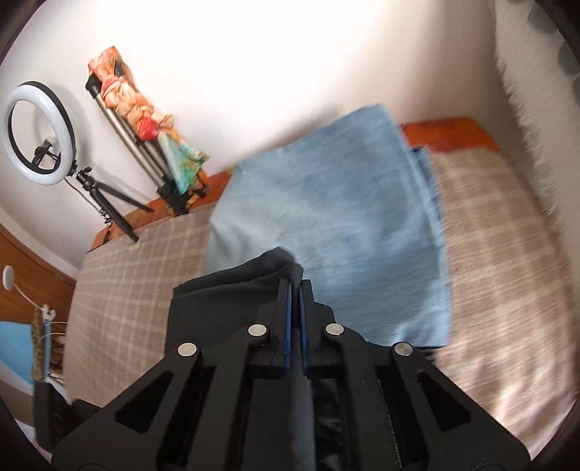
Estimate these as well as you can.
distance camera to point (390, 186): 18 centimeters
point (389, 151) depth value: 19 centimeters
point (361, 78) depth from viewpoint: 26 centimeters
point (473, 196) depth: 19 centimeters
depth diff point (184, 249) - point (424, 162): 15 centimeters
line length point (361, 78) to point (184, 249): 38 centimeters
distance camera to point (309, 241): 20 centimeters
point (309, 241) distance from point (424, 162): 14 centimeters
